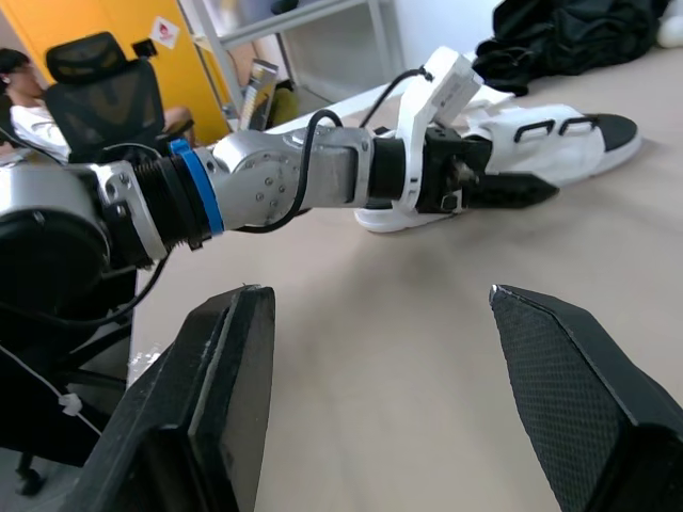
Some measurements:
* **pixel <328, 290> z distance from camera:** 36.2 cm
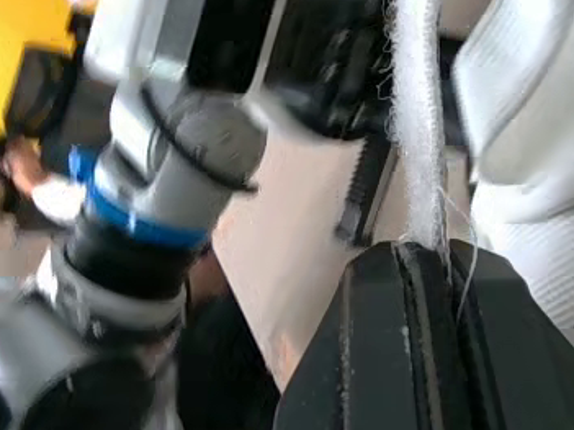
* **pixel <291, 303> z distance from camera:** 38.0 cm
